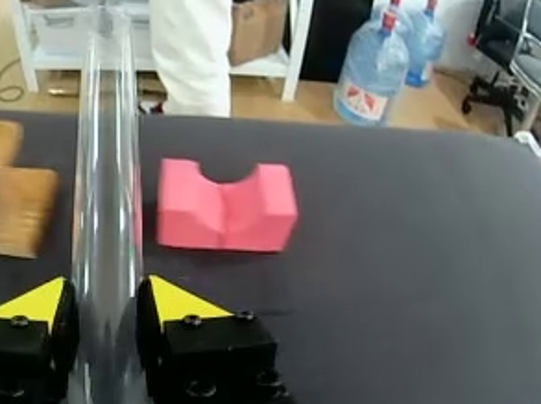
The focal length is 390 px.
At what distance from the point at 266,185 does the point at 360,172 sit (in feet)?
0.40

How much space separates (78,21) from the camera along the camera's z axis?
1.23m

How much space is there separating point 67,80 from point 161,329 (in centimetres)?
172.2

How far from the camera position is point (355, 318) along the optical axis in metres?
0.24

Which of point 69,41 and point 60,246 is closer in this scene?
point 60,246

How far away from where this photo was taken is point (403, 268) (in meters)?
0.28

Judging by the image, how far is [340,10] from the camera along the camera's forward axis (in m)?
1.57

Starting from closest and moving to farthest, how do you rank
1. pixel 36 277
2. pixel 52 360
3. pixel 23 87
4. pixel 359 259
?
pixel 52 360 < pixel 36 277 < pixel 359 259 < pixel 23 87

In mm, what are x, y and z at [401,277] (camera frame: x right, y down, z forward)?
(99, 55, 271)

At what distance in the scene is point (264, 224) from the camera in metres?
0.24

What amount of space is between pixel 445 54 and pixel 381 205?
2285mm

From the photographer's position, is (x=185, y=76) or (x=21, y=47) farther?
(x=21, y=47)

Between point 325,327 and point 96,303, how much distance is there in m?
0.17

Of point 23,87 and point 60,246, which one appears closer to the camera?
point 60,246

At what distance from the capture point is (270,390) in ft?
0.25

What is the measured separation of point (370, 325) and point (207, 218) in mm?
128

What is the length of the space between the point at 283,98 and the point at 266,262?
1510 mm

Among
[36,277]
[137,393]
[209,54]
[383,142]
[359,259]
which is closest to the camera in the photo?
[137,393]

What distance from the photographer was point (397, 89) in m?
1.55

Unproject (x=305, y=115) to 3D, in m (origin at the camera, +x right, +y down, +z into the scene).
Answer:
(0.159, -0.357, 1.647)

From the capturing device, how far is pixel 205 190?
24.3 centimetres

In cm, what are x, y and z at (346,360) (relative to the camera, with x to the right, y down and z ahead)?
(5.3, 9.5, 22.2)

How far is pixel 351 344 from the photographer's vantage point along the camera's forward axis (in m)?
0.23
